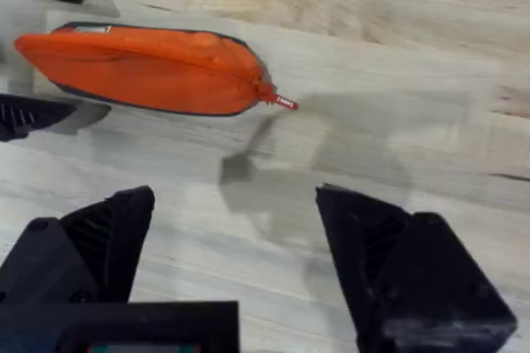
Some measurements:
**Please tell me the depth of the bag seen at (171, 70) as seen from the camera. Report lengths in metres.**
The depth of the bag seen at (171, 70) is 0.318 metres.

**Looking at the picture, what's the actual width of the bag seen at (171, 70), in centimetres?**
The width across the bag seen at (171, 70) works out to 7.3 centimetres.

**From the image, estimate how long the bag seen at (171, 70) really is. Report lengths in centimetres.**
The maximum extent of the bag seen at (171, 70) is roughly 22.2 centimetres.

